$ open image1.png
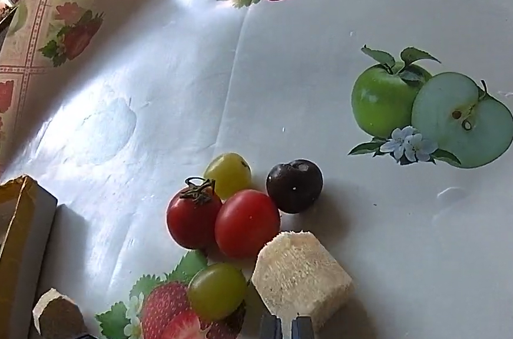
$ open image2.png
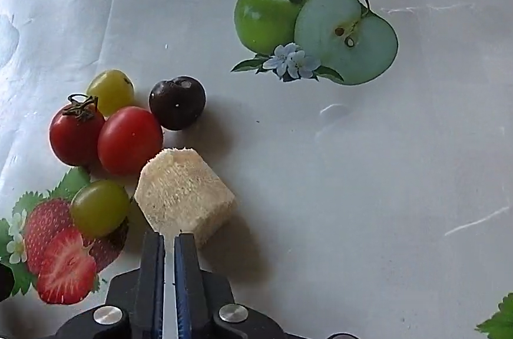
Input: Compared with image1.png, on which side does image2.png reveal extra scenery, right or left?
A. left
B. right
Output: B
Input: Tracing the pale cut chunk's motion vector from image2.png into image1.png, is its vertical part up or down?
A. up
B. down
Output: B
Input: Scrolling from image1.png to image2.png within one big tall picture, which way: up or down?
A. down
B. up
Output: A
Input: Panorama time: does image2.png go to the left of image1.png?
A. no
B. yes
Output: A
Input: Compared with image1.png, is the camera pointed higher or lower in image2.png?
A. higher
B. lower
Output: B
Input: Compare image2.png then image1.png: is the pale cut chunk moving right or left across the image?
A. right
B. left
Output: A
